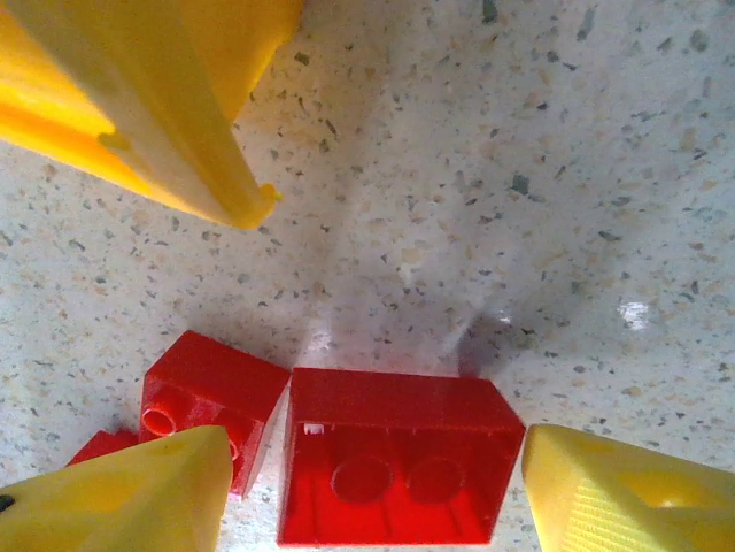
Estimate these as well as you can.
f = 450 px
### The overturned red brick seen at (396,460) relative to the end effector axis, up/down, as seen from the wrist camera?
0.1 inches down

### The yellow container seen at (149,104) relative to the end effector axis, up/down, as seen from the wrist camera?
(a) 2.7 inches up (b) 2.7 inches down
(a)

### To grab the yellow container seen at (149,104), do I steer left or right?
(a) right (b) left
(b)

